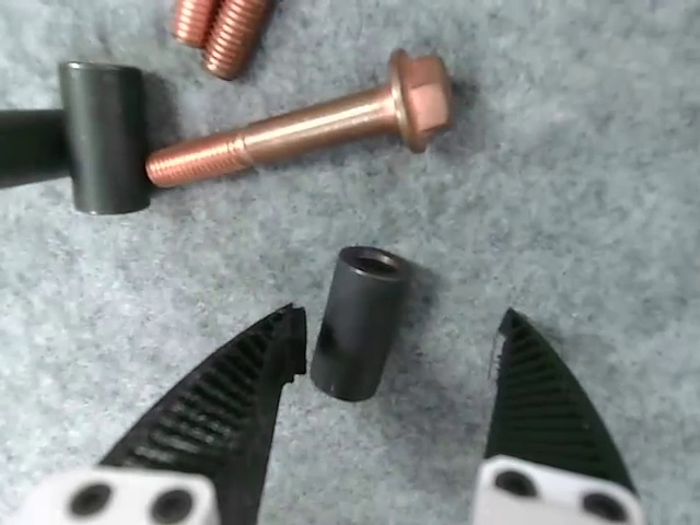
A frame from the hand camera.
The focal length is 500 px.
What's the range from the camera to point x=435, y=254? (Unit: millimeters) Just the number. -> 118
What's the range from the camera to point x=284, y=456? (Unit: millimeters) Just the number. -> 151
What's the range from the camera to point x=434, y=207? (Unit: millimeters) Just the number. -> 114
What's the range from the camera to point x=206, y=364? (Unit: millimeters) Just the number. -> 106
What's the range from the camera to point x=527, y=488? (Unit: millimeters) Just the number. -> 77
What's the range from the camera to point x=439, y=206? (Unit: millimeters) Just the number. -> 114
